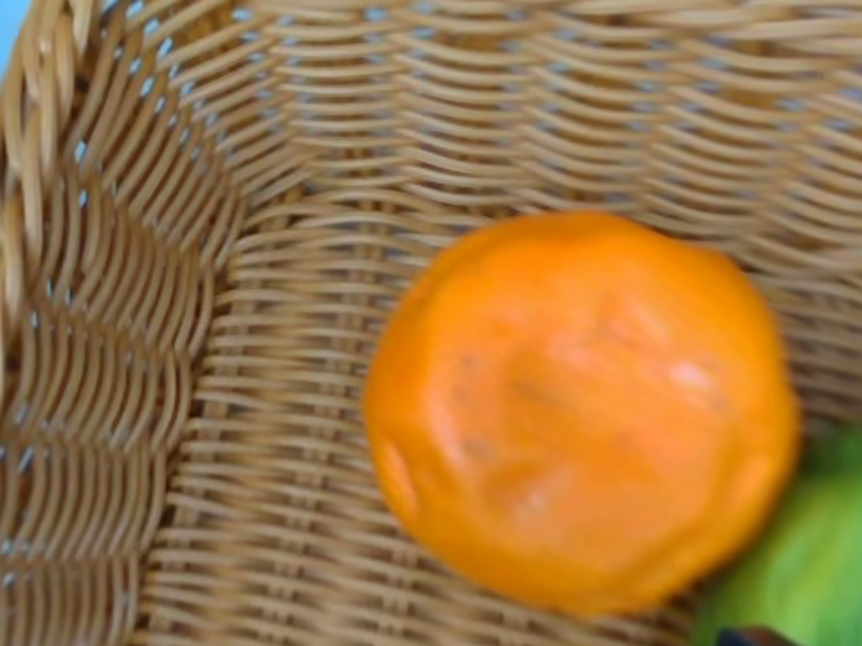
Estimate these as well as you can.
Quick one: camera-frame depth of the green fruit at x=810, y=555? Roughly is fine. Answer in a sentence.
In camera coordinates, the green fruit at x=810, y=555 has a depth of 18cm.
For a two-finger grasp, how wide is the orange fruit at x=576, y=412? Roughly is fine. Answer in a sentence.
The width across the orange fruit at x=576, y=412 works out to 7cm.
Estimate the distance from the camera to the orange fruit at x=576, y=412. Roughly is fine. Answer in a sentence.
The estimated depth of the orange fruit at x=576, y=412 from the camera is 18cm.
